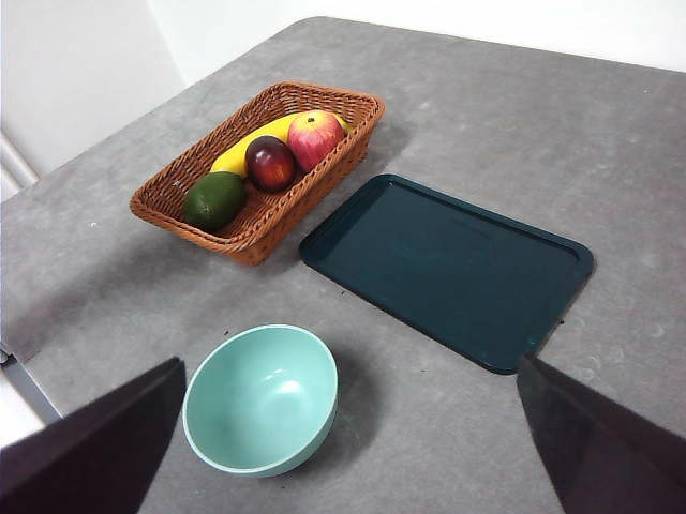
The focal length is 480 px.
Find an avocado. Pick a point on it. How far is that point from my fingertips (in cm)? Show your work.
Where the fingertips would meet: pixel (355, 371), depth: about 12.3 cm
Avocado: pixel (213, 200), depth: about 54.3 cm
Forward = object depth - fingertip depth = 54.3 - 12.3 = 42.0 cm
Right of the fingertips: about -15.6 cm
Down from the fingertips: about -9.1 cm
Total distance = sqrt(forward^2 + right^2 + down^2) = sqrt(42.0^2 + (-15.6)^2 + (-9.1)^2) = 45.7 cm
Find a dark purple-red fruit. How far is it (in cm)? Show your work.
Location: (270, 164)
Edges: (271, 137), (271, 192)
Size in the image = 192 - 137 = 55 px
Actual size: about 6.5 cm
Distance from the camera = focal length * actual size / size in the image = 480 * 6.5 / 55 = 56.7 cm
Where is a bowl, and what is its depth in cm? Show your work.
Location: (261, 399)
Edges: (259, 327), (259, 477)
Size in the image = 477 - 327 = 150 px
Actual size: about 11.7 cm
Distance from the camera = focal length * actual size / size in the image = 480 * 11.7 / 150 = 37.4 cm
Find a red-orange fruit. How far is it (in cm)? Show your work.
Location: (315, 139)
Edges: (292, 154), (335, 116)
Size in the image = sqrt((335 - 292)^2 + (154 - 116)^2) = 57 px
Actual size: about 6.8 cm
Distance from the camera = focal length * actual size / size in the image = 480 * 6.8 / 57 = 57.3 cm
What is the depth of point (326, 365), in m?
0.382
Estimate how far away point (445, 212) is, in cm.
53.4
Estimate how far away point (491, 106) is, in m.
0.662
